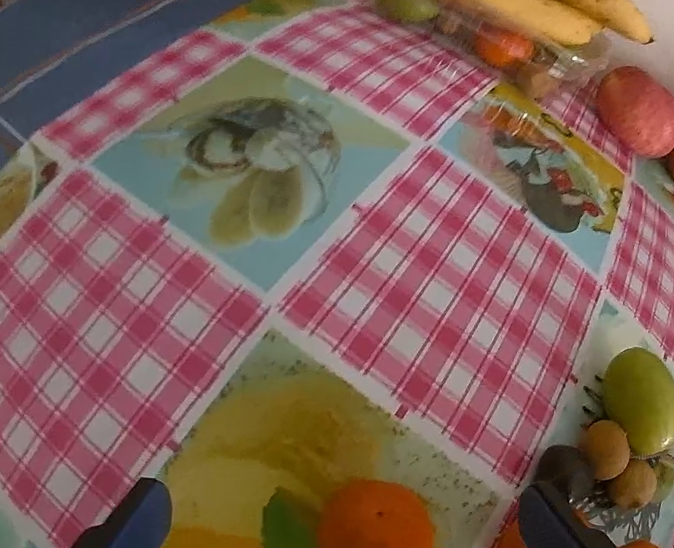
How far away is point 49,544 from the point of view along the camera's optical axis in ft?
0.330

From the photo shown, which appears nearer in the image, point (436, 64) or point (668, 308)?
point (668, 308)

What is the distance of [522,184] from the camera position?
8.49 inches

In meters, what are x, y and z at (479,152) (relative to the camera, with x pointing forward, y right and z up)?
(0.219, 0.078, 0.071)

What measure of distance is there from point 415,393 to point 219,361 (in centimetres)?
7.5

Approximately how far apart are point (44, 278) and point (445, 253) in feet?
0.579

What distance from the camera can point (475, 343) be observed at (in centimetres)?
16.8

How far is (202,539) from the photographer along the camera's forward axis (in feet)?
0.378

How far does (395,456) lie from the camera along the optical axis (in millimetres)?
140

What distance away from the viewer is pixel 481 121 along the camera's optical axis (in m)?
0.232

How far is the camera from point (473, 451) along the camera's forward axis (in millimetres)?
146

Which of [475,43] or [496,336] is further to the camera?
[475,43]

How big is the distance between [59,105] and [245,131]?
11.9cm

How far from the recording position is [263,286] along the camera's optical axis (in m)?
0.161

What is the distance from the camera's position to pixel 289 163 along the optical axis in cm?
19.2

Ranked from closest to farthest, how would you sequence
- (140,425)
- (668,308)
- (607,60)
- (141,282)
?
(140,425)
(141,282)
(668,308)
(607,60)

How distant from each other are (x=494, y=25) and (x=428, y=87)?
81 mm

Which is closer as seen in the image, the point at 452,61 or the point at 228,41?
the point at 228,41

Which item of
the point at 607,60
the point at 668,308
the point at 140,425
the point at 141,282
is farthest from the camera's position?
the point at 607,60

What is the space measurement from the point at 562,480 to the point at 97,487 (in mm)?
176

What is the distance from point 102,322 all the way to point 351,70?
0.631ft

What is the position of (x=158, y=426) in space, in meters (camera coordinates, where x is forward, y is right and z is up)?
(0.130, -0.063, -0.051)

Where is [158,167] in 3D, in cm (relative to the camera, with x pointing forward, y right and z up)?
(17.9, -8.2, 5.3)
